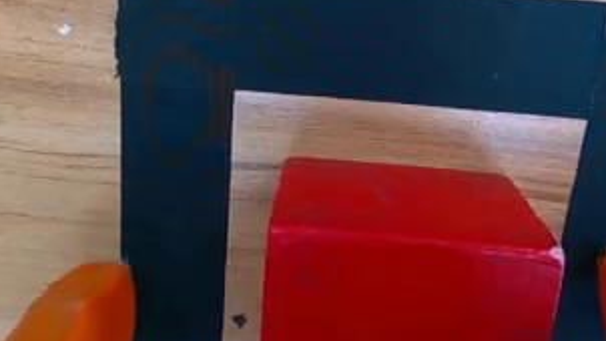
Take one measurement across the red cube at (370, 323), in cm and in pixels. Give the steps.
True size: about 3.9 cm
Endpoints: (264, 315), (548, 337)
Size in the image = sqrt((548 - 264)^2 + (337 - 315)^2) = 285 px
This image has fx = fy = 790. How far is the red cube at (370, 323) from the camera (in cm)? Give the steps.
Distance from the camera = focal length * true size / size in the image = 790 * 3.9 / 285 = 10.8 cm
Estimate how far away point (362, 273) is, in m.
0.106
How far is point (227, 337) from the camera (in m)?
0.155
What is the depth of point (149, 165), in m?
0.143
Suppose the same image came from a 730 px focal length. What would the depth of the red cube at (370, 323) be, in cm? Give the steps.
Distance from the camera = focal length * true size / size in the image = 730 * 3.9 / 285 = 10.0 cm
